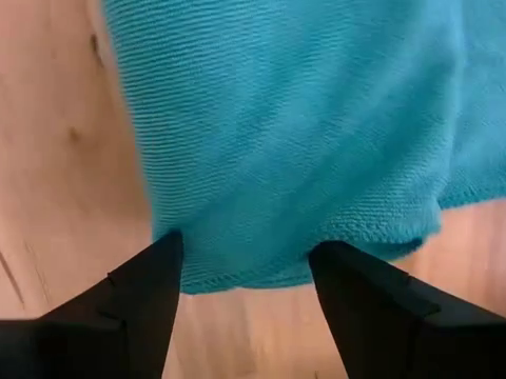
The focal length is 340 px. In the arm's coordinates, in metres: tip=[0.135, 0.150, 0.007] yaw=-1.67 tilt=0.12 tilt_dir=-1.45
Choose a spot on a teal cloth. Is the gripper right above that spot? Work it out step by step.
Teal cloth: pixel (339, 116)
Going straight down, the gripper lands at: (249, 247)
Error right in the picture: about 0.025 m
Error up in the picture: about 0.041 m
Picture right, in the arm's axes = (cos(yaw), sin(yaw)) = (cos(-1.67), sin(-1.67)) = (-0.099, -0.995)
Picture up, in the arm's axes = (-sin(yaw), cos(yaw)) = (0.995, -0.099)
Move = error right * picture right + error up * picture up = 0.025 * (-0.099, -0.995) + 0.041 * (0.995, -0.099) = (0.038, -0.029) m
Target = tip + move = (0.135, 0.150) + (0.038, -0.029) = (0.173, 0.121) m
Distance to move = sqrt(0.038^2 + (-0.029)^2) = 0.048 m
Lined up (within 0.02 m)? 0.048 >= 0.02, so no
